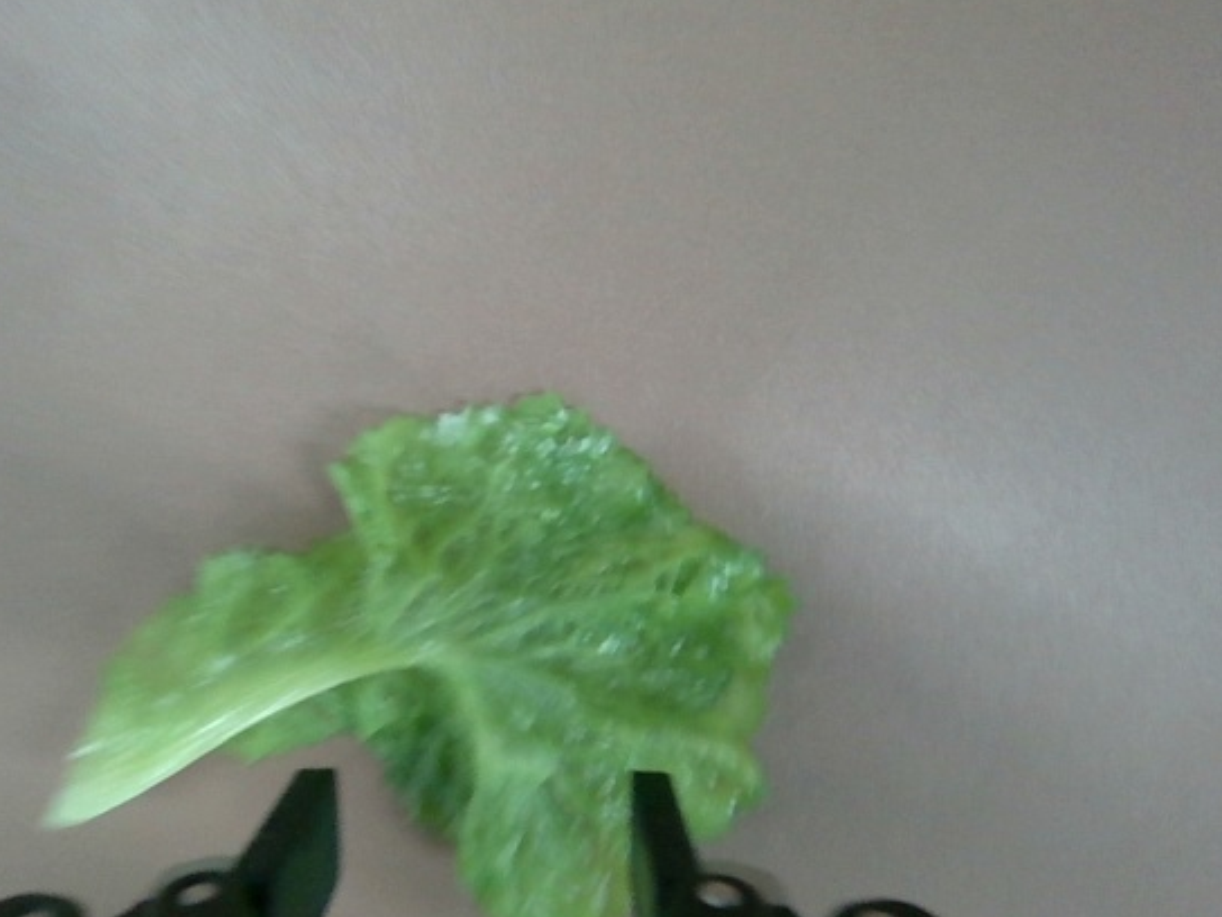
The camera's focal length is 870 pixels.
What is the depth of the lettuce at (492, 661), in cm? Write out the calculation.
Physical size ≈ 13.7 cm
Edges: (199, 582), (754, 732)
Apparent size = √((754 − 199)² + (732 − 582)²) = 575 px
Depth = focal length × physical size ÷ apparent size = 870 × 13.7 ÷ 575 = 20.7 cm
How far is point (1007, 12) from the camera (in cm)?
20.2
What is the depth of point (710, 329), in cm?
21.0
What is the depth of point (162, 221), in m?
0.195
